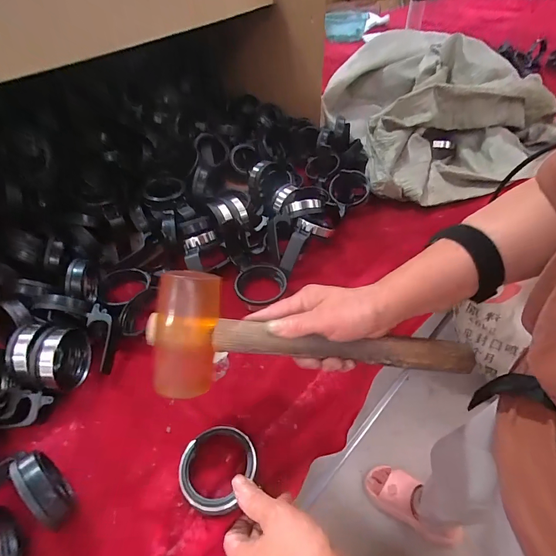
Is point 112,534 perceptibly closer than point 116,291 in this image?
Yes

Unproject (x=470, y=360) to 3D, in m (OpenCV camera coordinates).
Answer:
(0.180, 0.077, 0.308)

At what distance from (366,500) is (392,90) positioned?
1054mm

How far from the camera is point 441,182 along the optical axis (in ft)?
2.064

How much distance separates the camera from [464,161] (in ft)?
2.365

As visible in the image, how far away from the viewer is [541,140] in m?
0.683

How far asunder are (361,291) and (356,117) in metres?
0.659

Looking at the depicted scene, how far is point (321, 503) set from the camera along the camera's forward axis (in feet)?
2.952

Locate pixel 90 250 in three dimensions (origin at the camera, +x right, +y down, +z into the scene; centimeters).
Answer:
(-28.2, -4.1, 50.7)

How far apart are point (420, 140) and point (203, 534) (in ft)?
2.362

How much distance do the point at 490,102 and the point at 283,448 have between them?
0.750m

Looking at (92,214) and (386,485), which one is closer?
(92,214)

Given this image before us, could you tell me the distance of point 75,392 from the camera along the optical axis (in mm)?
387

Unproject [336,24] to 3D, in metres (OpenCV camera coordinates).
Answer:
(0.304, -1.302, 1.735)

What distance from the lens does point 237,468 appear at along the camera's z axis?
323mm

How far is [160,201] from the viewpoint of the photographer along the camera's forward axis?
53.3cm

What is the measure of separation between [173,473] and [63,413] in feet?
0.492

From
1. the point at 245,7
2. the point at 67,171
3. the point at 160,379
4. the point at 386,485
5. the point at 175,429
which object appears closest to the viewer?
the point at 160,379

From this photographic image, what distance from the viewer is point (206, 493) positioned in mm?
310

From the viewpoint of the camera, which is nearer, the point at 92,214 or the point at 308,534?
the point at 308,534

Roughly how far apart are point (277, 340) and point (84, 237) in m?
0.381

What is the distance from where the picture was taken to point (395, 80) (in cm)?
76.4

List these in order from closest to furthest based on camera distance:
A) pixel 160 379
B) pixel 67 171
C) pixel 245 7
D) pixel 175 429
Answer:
1. pixel 160 379
2. pixel 175 429
3. pixel 67 171
4. pixel 245 7
